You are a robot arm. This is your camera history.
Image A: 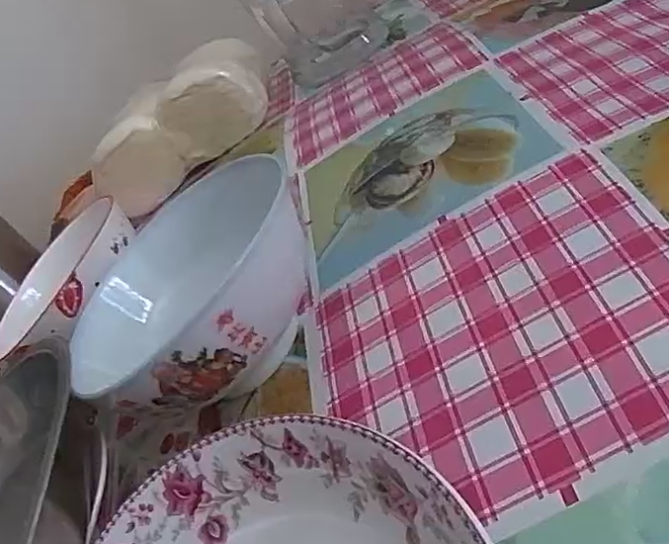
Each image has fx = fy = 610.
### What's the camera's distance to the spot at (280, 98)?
18.9 inches.

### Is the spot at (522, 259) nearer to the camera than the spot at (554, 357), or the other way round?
The spot at (554, 357).

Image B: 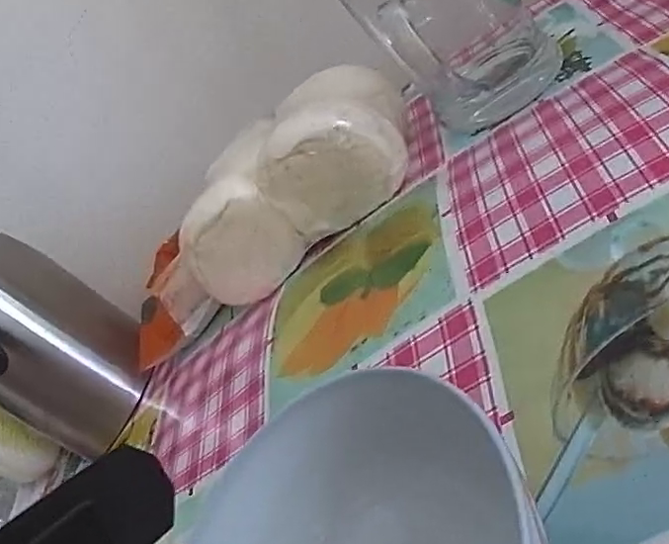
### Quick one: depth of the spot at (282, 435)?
6.5 inches.

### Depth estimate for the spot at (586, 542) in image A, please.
4.6 inches.

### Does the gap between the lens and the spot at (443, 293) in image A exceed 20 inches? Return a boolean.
False

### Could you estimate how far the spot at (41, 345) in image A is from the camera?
10.1 inches.

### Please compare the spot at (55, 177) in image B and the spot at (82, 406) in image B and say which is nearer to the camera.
The spot at (82, 406) in image B.

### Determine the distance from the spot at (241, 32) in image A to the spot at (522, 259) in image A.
20.3 inches.

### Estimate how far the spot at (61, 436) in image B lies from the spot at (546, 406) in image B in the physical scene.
17.2 inches.

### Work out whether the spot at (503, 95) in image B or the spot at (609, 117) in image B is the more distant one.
The spot at (503, 95) in image B.

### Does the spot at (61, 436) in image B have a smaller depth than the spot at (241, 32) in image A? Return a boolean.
True

